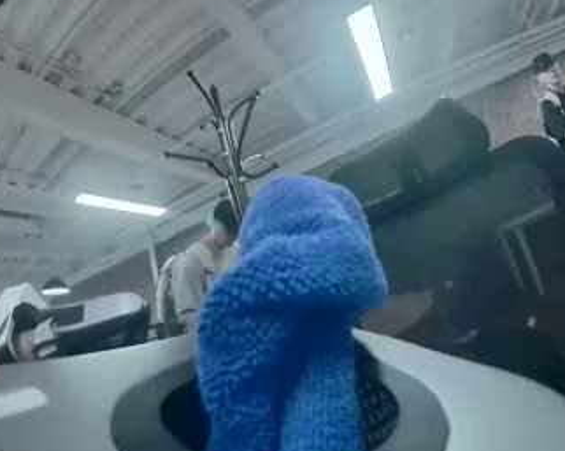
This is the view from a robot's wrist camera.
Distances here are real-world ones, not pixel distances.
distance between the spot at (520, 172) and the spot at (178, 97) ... 255 centimetres
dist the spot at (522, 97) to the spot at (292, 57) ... 256 centimetres
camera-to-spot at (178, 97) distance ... 219 centimetres
